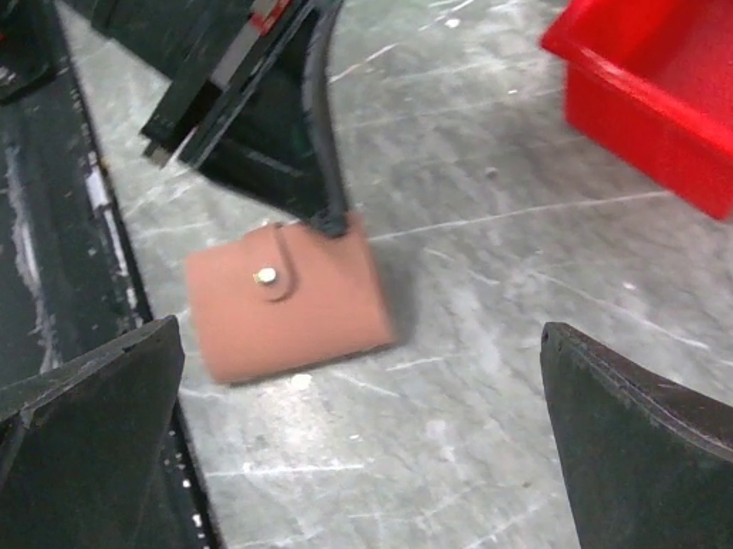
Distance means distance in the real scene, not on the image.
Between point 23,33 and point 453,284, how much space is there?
414mm

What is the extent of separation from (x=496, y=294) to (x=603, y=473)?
22.6 cm

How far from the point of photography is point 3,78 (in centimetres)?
48.7

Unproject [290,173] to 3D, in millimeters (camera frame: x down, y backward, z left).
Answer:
(-47, -289, 35)

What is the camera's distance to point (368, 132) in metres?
0.39

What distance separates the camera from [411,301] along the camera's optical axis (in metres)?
0.34

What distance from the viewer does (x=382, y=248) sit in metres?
0.36

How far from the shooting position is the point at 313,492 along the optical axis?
327 millimetres

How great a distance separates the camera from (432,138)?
0.37 m

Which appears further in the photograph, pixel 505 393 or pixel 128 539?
pixel 505 393

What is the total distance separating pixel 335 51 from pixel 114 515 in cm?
35.6

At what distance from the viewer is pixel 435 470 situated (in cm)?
31.3

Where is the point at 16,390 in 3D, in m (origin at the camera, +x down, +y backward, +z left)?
(0.019, -0.101, 0.057)

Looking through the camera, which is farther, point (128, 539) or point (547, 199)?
point (547, 199)

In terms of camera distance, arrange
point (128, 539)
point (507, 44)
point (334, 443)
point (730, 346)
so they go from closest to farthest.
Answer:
point (128, 539) < point (730, 346) < point (334, 443) < point (507, 44)

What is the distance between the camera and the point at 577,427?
12.1 cm

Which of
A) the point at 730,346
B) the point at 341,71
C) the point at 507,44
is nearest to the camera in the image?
the point at 730,346

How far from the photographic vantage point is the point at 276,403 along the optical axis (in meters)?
0.35

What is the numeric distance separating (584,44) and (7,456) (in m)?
0.30

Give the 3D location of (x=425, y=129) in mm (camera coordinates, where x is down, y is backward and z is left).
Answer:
(-89, -374, -36)

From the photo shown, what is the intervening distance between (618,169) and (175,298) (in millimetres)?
273

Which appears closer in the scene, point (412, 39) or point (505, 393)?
point (505, 393)

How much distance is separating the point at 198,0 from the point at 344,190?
0.11m
